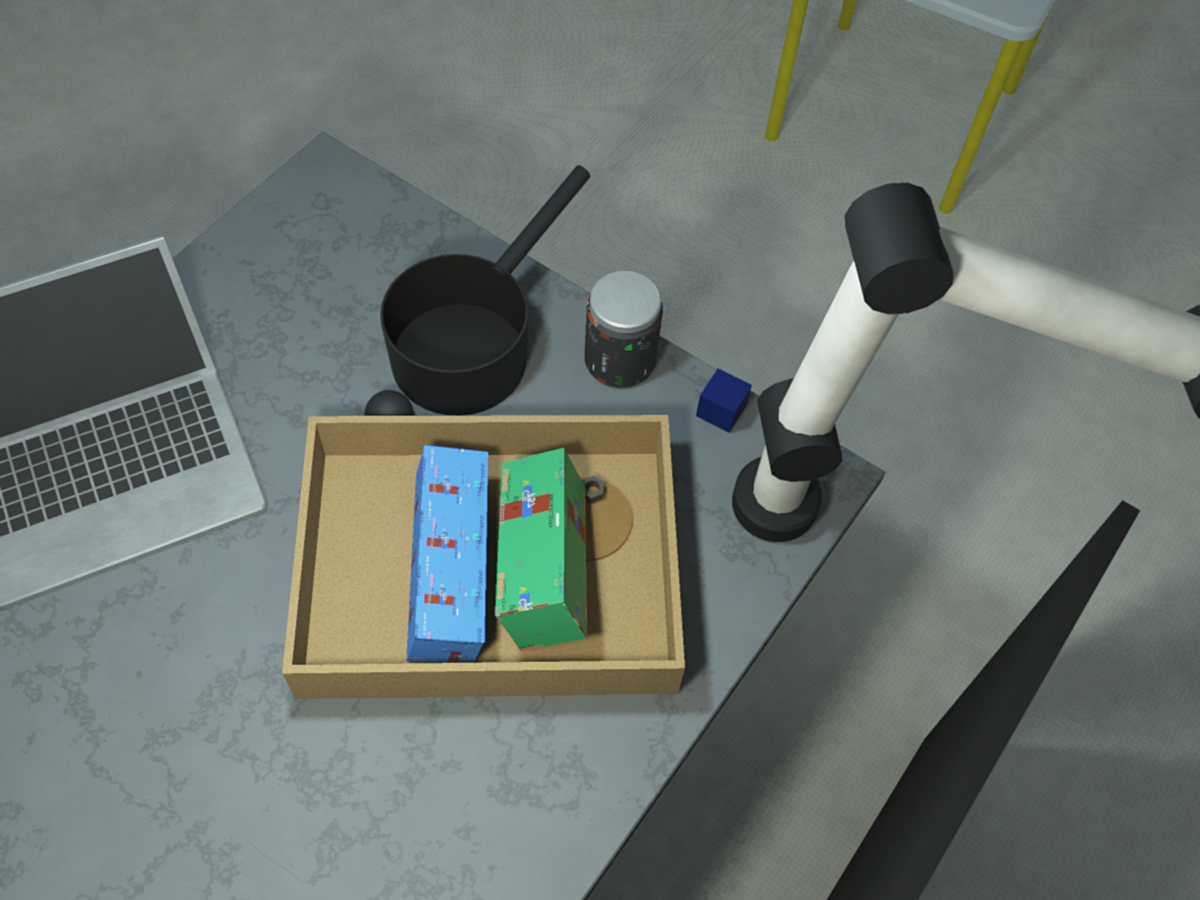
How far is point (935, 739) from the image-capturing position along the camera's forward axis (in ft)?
5.637

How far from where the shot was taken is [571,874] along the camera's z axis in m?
1.240

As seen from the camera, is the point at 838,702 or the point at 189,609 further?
the point at 838,702

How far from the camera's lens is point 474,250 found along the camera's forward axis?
1.631m

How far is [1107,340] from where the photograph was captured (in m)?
1.084

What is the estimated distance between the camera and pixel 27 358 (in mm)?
1401

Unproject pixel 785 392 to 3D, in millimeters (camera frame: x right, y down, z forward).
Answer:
(190, -59, 1299)

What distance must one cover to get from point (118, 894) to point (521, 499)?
0.548m

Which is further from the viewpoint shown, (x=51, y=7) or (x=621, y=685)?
(x=51, y=7)

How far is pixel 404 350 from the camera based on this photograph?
154.3 centimetres

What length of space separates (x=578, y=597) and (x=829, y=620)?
85.7 cm

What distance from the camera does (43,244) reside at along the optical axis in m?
2.375

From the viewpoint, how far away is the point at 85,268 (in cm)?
137.3

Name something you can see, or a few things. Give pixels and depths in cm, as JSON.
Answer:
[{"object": "box", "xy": [542, 551], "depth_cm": 129.4}]

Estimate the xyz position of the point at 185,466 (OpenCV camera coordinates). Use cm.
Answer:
(-47.0, 1.9, 143.9)

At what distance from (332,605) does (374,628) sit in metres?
0.054

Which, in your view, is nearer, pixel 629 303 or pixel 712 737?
pixel 629 303

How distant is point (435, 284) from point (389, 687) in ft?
1.660
